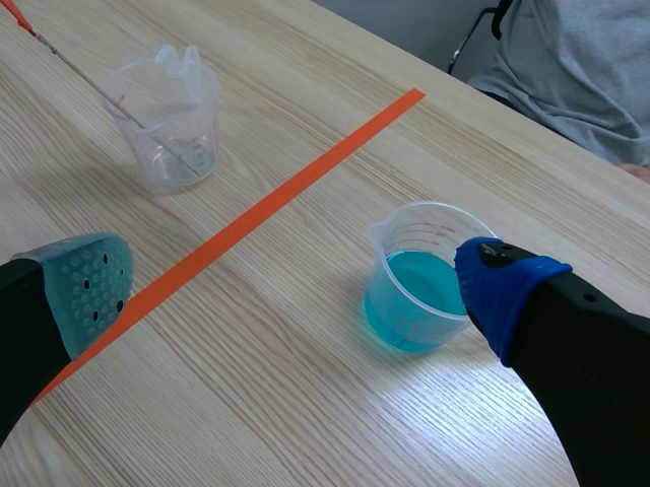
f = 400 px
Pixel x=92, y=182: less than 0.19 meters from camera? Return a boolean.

False

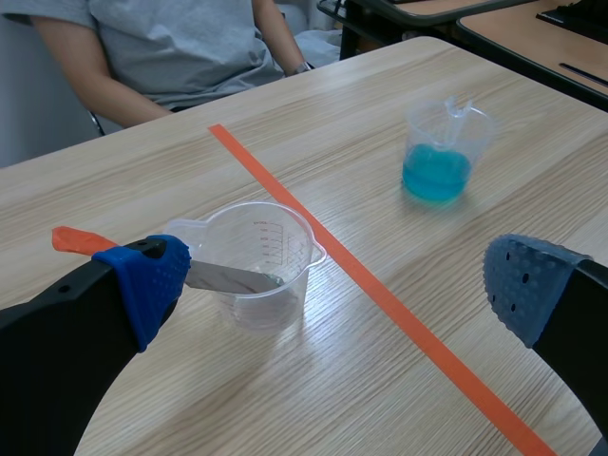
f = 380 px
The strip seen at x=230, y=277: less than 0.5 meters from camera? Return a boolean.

True

